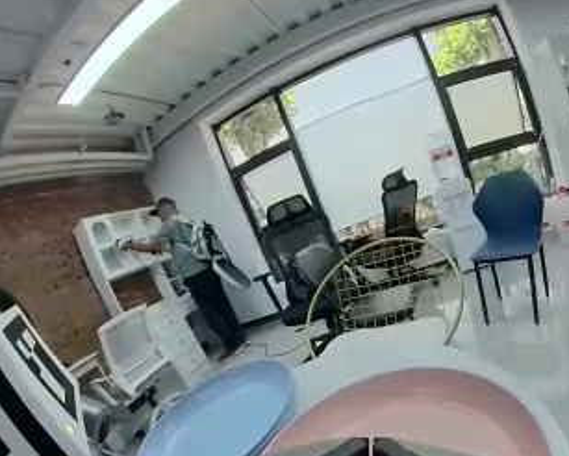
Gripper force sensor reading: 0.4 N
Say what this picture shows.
It shows a room with plates on a white surface in the foreground, and chairs, large windows and a person at a shelf behind.
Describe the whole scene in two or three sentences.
A tilted, wide-angle view shows a bright room with large dark-framed windows, a brick wall and several chairs. In the foreground, a blue plate and a pink plate sit on a white surface near a yellowish wire rack or basket. A person in a cap stands in the background, reaching toward a white shelf.
Estimate depth: pixel (212,314). In metres, please. Return JSON.
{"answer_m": 2.94}
Estimate the distance between the camera and the blue plate near (221,412). In metres, please. Return JSON.
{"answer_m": 0.39}
Who's closer to the camera, pixel (492,147) or the pink plate near (425,412)? Return JSON.
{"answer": "pink plate near (425,412)"}
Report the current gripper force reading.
The gripper force reading is 0.4 N.
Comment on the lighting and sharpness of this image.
The room is brightly lit by windows and a ceiling light, but the image is somewhat soft and lacks fine detail.
